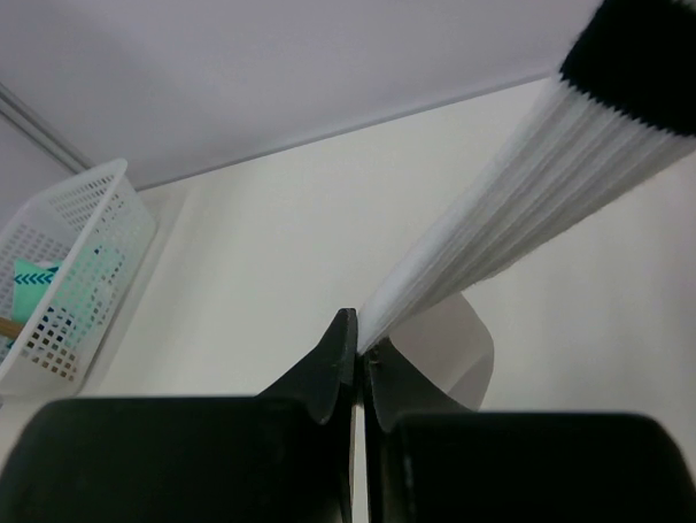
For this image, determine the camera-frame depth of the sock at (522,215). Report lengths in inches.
2.8 in
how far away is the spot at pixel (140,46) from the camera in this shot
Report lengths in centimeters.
59.6 cm
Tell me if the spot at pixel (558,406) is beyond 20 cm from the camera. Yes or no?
yes
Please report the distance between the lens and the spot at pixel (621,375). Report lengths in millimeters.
291 mm
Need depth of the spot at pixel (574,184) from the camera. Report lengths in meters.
0.065 m
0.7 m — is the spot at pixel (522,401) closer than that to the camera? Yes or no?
yes
